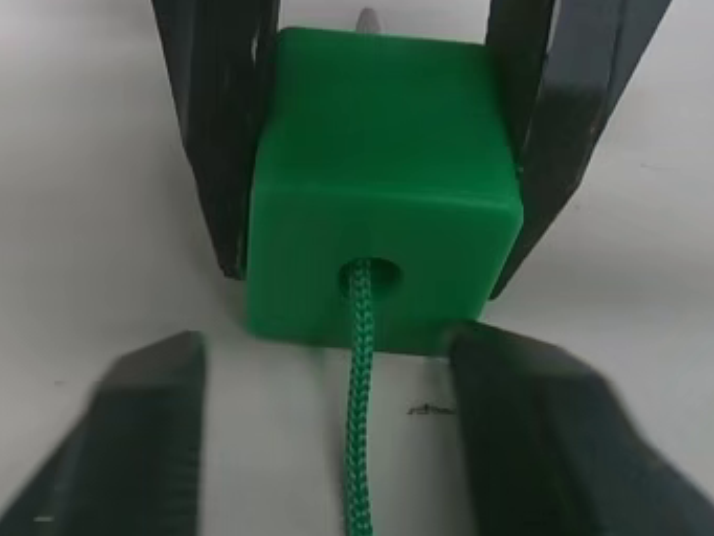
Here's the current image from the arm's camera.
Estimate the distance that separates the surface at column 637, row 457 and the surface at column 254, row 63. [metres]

~0.054 metres

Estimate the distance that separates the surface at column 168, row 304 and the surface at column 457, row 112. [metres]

~0.044 metres

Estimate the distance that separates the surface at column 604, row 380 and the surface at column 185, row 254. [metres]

~0.059 metres

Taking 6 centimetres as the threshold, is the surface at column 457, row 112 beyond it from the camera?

yes

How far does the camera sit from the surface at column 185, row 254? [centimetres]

~11.3 centimetres

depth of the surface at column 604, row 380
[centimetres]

~7.8 centimetres

